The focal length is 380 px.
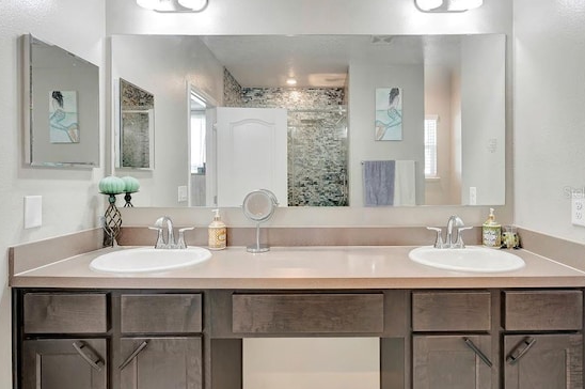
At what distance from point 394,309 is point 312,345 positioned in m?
0.82

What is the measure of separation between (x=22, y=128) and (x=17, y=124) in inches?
0.9

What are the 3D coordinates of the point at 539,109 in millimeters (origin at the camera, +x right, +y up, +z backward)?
(1088, 374, -1687)

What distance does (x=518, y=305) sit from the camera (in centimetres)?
134

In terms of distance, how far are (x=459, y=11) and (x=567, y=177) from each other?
0.98 m

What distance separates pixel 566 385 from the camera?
135cm

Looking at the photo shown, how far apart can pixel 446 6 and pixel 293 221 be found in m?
1.33

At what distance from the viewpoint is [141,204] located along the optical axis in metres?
1.93

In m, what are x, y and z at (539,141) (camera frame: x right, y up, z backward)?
(1.09, 0.23, -1.69)

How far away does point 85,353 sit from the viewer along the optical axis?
1.31 m

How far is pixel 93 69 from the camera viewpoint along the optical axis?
1787mm

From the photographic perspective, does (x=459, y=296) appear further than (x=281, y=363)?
No

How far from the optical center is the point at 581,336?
135 centimetres

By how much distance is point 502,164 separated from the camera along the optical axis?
1.93m

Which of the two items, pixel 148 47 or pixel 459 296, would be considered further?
pixel 148 47

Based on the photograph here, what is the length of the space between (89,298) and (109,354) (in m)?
0.21

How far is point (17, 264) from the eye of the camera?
1.33 metres

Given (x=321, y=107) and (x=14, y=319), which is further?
(x=321, y=107)

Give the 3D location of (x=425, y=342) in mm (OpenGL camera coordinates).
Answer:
(465, -518, -1339)

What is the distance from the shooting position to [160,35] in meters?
1.92

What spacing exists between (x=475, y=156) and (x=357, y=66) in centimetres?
76
